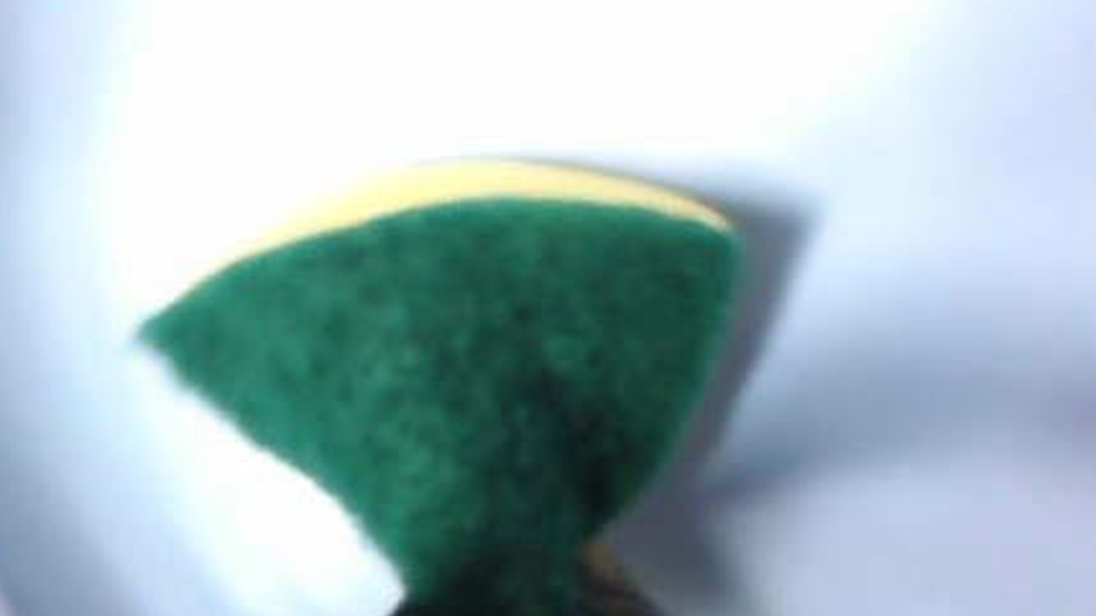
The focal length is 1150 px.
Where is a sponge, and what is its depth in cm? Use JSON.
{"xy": [476, 341], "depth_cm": 12.8}
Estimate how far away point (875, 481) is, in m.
0.16
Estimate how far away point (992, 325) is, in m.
0.15
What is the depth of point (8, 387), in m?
0.17
